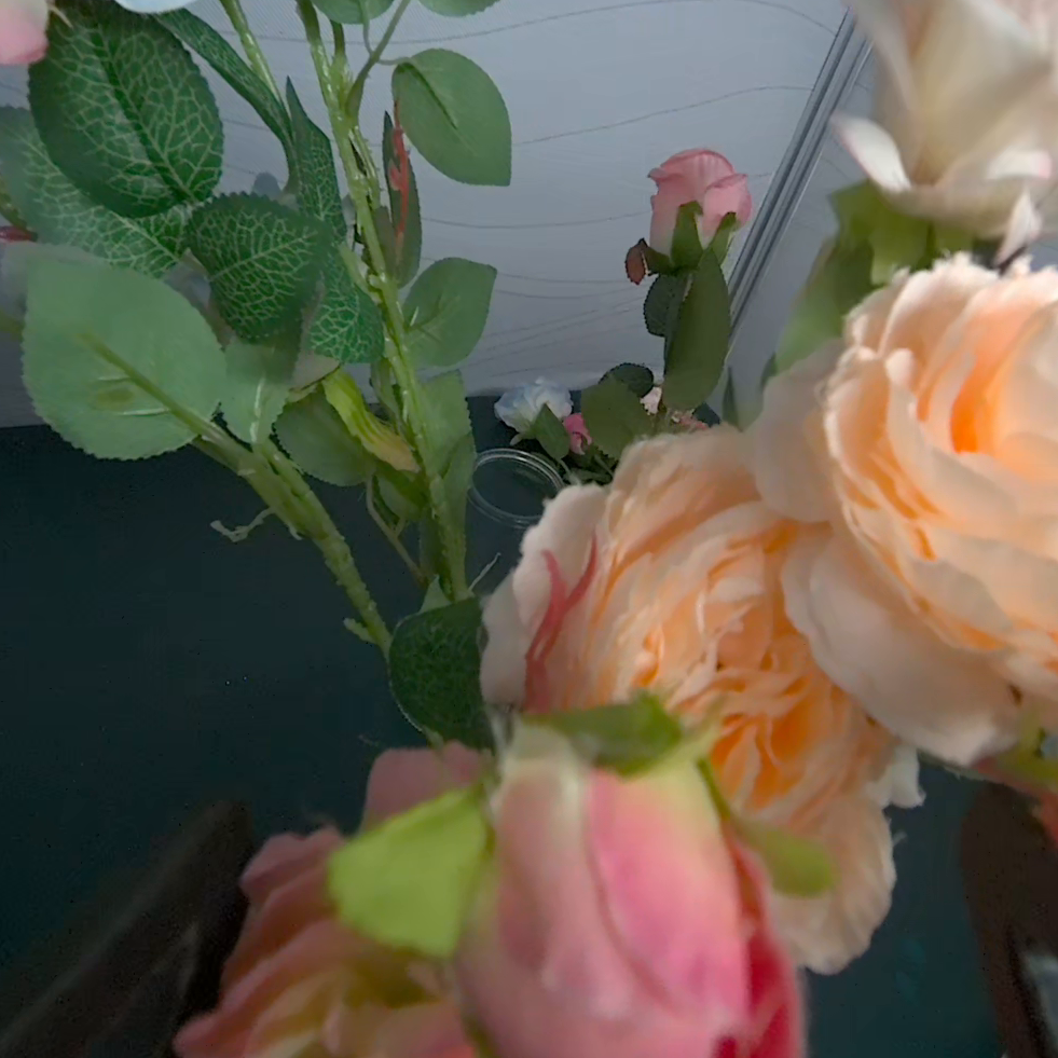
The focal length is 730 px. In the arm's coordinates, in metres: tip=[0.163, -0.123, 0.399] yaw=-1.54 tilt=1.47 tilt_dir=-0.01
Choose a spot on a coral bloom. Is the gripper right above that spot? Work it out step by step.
Coral bloom: pixel (641, 595)
Going straight down, the gripper lands: below the picture
Offset right in the picture ≈ 0.000 m
Offset up in the picture ≈ 0.025 m
Picture right, in the arm's axes = (cos(yaw), sin(yaw)) = (cos(-1.54), sin(-1.54)) = (0.031, -1.000)
Picture up, in the arm's axes = (-sin(yaw), cos(yaw)) = (1.000, 0.031)
Move = offset right × picture right + offset up × picture up = 0.000 × (0.031, -1.000) + 0.025 × (1.000, 0.031) = (0.025, 0.001) m
New position = tip + move = (0.163, -0.123) + (0.025, 0.001) = (0.188, -0.122) m
Distance to move = √(0.025² + 0.001²) = 0.025 m
Lined up (within 0.02 m)? 0.025 ≥ 0.02, so no
